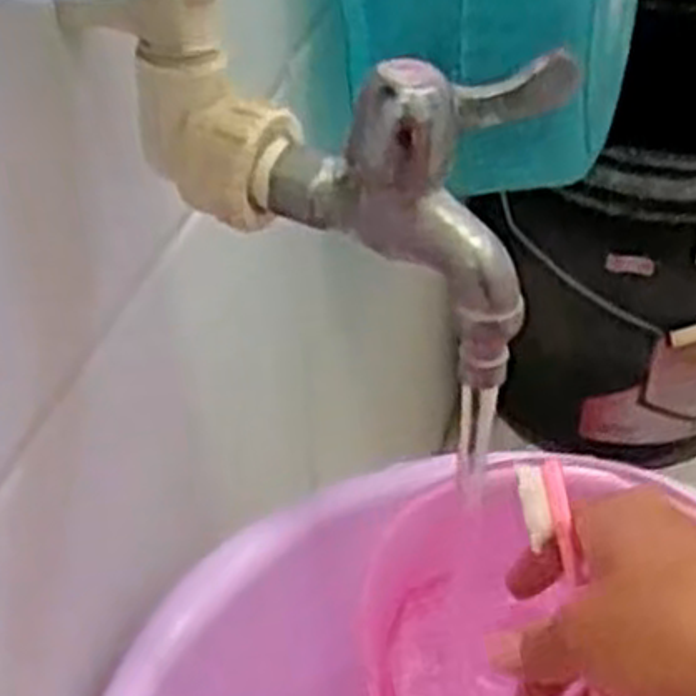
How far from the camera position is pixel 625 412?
1.20 meters

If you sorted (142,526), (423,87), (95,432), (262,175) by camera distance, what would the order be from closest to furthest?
(423,87), (262,175), (95,432), (142,526)

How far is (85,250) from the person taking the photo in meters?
0.43

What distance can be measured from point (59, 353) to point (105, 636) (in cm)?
12.6

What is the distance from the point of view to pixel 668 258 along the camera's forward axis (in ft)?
3.51

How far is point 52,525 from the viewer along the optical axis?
44.4 centimetres

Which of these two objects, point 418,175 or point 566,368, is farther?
point 566,368

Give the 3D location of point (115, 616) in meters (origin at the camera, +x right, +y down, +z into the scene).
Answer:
(-0.092, 0.107, 0.496)

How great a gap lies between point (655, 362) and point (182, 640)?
0.75 meters

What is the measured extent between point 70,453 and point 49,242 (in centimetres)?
7.9

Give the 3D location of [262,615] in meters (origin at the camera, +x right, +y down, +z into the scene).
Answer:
(-0.036, 0.113, 0.525)

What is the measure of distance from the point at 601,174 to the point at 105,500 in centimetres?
66.0

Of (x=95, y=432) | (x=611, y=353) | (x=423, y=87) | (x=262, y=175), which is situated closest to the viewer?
(x=423, y=87)

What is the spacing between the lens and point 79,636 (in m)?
0.47

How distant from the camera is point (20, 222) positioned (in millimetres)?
392

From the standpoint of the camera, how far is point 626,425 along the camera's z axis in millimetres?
1211

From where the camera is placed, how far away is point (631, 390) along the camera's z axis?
118.6cm

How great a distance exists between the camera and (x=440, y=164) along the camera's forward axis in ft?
1.20

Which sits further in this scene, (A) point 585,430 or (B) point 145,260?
(A) point 585,430

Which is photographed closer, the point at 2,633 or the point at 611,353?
the point at 2,633

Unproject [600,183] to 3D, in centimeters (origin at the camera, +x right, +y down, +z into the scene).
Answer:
(20.8, -13.5, 102.8)

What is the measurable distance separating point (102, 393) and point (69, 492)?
0.04 meters

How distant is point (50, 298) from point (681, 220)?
726 millimetres
